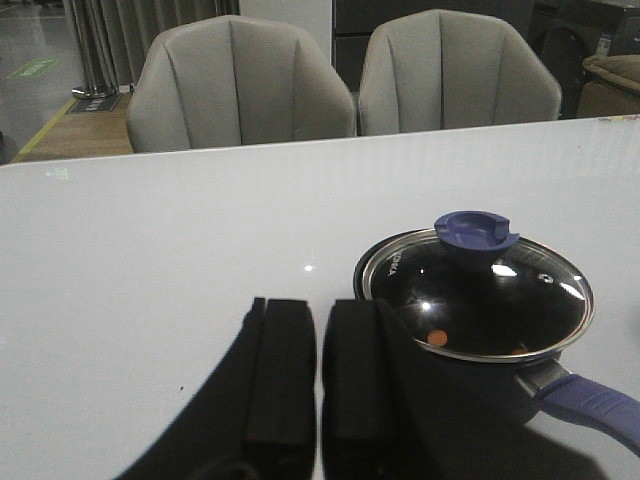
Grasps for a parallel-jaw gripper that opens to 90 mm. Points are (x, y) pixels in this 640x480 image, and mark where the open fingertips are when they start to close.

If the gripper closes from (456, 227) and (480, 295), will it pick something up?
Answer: Yes

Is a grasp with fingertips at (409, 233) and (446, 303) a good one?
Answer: No

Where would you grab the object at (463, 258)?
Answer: [[419, 252], [531, 262]]

